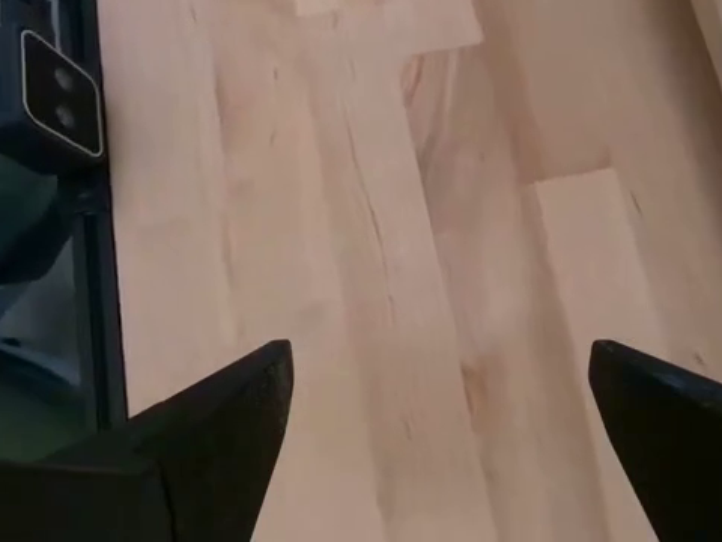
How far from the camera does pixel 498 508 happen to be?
0.201 metres

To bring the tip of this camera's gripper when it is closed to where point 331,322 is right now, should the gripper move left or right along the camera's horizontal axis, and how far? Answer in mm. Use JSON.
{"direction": "left", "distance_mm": 33}

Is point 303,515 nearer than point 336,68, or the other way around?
point 303,515

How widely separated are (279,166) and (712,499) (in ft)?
0.702

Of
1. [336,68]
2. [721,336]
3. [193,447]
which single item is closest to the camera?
[193,447]

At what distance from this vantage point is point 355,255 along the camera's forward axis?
0.750ft

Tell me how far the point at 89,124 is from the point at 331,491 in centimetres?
19.9

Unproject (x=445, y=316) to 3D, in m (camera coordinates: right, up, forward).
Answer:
(0.039, -0.021, 0.219)

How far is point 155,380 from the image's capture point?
22.7cm

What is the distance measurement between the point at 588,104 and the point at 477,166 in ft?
0.211

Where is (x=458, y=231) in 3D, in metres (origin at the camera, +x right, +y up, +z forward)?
(0.046, 0.019, 0.226)

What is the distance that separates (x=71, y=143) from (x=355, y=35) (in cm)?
14.2

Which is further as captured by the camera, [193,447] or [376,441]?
[376,441]

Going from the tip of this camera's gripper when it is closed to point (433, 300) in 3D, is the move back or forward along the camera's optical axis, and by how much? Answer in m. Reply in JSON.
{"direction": "forward", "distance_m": 0.113}

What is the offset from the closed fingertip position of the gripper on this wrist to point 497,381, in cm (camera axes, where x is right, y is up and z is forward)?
(4.0, -3.0, 10.3)

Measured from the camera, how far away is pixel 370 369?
218mm

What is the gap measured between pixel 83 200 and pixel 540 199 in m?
0.218

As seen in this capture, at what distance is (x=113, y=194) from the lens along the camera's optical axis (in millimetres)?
247

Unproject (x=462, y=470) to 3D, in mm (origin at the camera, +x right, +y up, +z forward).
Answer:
(44, -86, 206)

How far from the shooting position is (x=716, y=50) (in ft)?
0.616

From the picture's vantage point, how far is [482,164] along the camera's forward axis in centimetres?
23.1

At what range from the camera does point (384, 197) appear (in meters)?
0.233

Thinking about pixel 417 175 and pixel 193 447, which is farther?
pixel 417 175

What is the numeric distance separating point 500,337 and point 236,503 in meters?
0.158

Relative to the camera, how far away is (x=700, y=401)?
7.0 centimetres

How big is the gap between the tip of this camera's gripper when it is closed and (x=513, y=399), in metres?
0.118

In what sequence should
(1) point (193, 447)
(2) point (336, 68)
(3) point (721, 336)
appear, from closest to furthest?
(1) point (193, 447) < (3) point (721, 336) < (2) point (336, 68)
